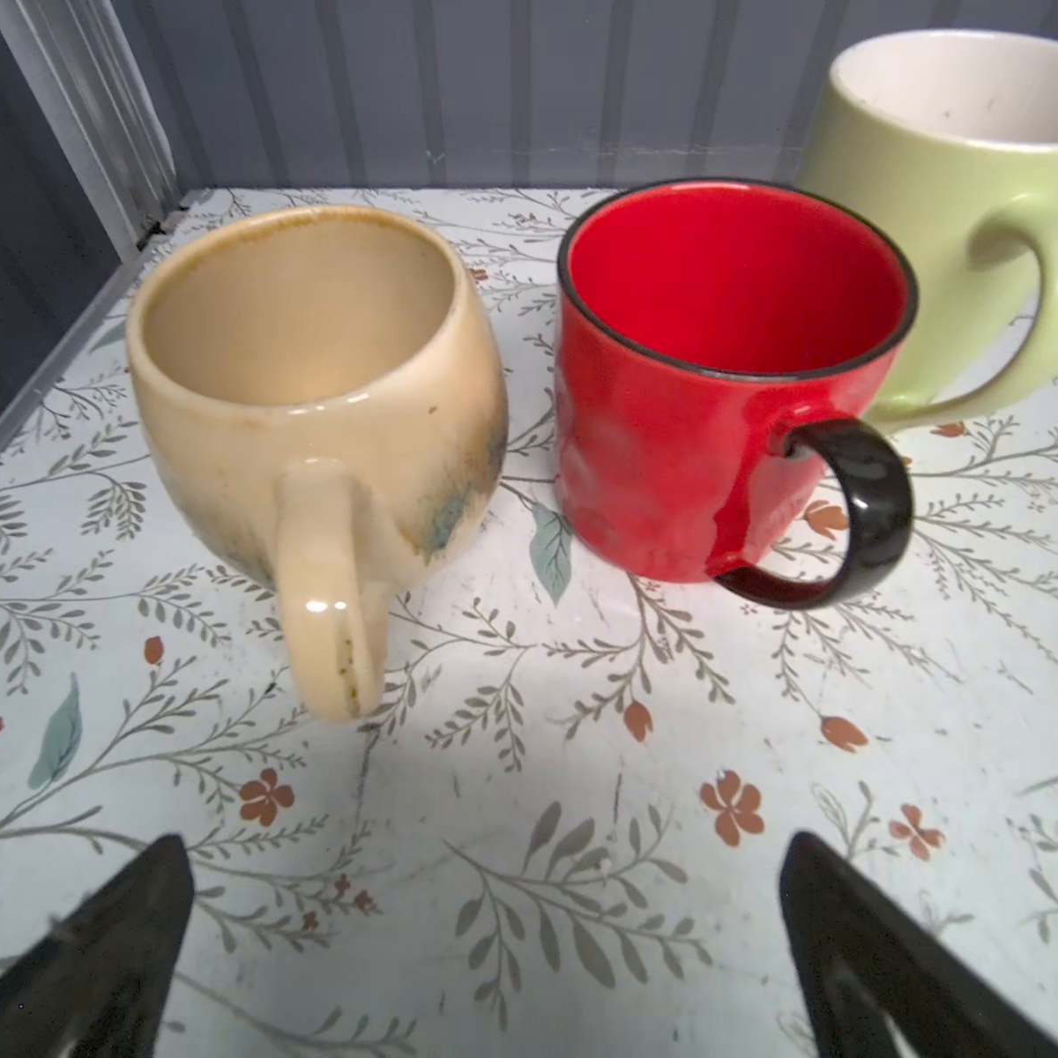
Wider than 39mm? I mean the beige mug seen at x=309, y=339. yes
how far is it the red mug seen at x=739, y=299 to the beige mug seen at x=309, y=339 Looks like 143mm.
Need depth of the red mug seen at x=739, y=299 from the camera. Depth: 195mm.
